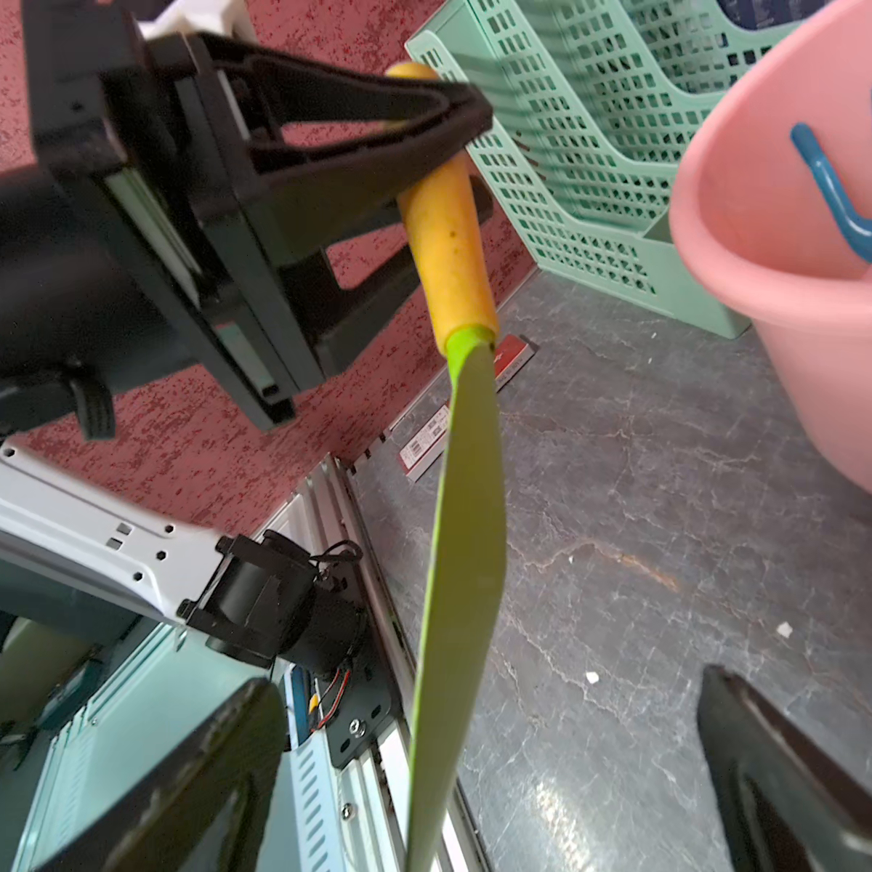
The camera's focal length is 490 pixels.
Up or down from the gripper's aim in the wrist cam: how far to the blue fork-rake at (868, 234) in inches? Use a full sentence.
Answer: The gripper-frame vertical offset from the gripper line to the blue fork-rake at (868, 234) comes out to 2.3 inches up.
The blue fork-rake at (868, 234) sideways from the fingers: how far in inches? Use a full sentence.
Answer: In the left-right direction, the blue fork-rake at (868, 234) is displaced from the claw by 7.7 inches right.
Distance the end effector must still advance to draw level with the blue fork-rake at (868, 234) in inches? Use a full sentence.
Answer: The blue fork-rake at (868, 234) lies ahead of the gripper tips, along the gripper axis, by 8.1 inches.
